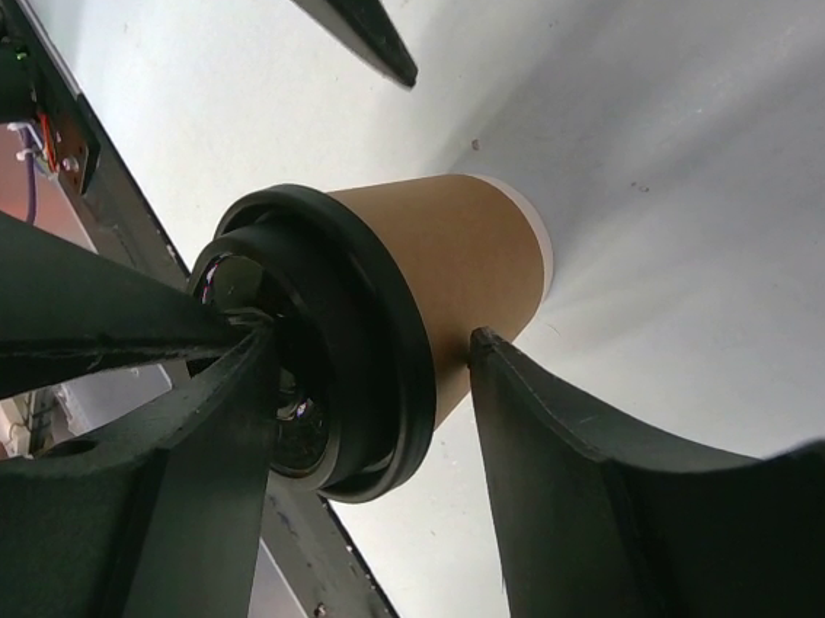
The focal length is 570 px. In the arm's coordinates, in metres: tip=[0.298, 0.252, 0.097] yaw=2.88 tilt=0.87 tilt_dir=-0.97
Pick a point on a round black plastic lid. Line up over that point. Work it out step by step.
Round black plastic lid: pixel (397, 356)
Going straight down, the gripper lands at: (377, 337)
Offset right in the picture ≈ 0.017 m
Offset up in the picture ≈ 0.006 m, after correcting for the viewing angle (in raw pixels, the point is below the landing spot)
Picture right, in the arm's axes = (cos(yaw), sin(yaw)) = (cos(2.88), sin(2.88)) = (-0.966, 0.259)
Picture up, in the arm's axes = (-sin(yaw), cos(yaw)) = (-0.259, -0.966)
Move = offset right × picture right + offset up × picture up = 0.017 × (-0.966, 0.259) + 0.006 × (-0.259, -0.966) = (-0.018, -0.001) m
Target = tip + move = (0.298, 0.252) + (-0.018, -0.001) = (0.280, 0.251) m
Distance to move = √((-0.018)² + (-0.001)²) = 0.018 m
Lined up before moving (within 0.02 m)? 0.018 < 0.02, so yes
